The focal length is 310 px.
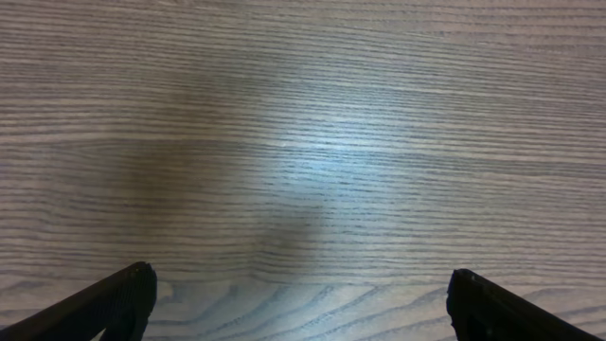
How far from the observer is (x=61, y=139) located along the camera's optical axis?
18.1 centimetres

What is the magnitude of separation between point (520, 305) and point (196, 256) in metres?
0.171

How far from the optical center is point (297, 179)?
7.83 inches

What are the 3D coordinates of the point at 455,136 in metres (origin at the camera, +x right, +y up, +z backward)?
(0.105, 0.024, -0.211)

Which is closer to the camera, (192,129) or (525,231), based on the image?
(192,129)

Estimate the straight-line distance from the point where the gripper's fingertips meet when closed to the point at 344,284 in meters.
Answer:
0.120

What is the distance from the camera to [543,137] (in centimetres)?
22.0

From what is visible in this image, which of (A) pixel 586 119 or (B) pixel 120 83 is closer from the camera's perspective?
(B) pixel 120 83

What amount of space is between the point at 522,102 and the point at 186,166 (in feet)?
0.769

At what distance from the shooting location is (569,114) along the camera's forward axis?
0.728 feet

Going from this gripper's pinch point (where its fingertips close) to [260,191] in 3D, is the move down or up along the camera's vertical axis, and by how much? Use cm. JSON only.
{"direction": "up", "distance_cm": 2.1}

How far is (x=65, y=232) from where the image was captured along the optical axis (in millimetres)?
182

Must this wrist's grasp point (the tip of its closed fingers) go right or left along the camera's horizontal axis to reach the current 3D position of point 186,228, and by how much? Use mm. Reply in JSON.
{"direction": "left", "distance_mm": 73}

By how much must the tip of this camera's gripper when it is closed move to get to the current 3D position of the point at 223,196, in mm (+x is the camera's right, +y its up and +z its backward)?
(-50, 18, -98)

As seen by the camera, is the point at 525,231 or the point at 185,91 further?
the point at 525,231

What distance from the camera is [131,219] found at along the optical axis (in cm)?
18.7

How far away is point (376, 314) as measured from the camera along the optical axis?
0.207 m

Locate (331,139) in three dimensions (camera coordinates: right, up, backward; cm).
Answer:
(1.8, 2.1, -20.1)

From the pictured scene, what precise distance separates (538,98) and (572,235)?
0.104 m

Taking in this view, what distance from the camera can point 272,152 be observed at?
0.644 feet

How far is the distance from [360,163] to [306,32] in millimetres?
91

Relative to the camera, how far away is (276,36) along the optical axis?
0.195 metres

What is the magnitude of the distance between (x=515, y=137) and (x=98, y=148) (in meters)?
0.277

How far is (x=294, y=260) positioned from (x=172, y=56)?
0.149 m

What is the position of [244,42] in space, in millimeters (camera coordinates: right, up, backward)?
(-37, 81, -193)
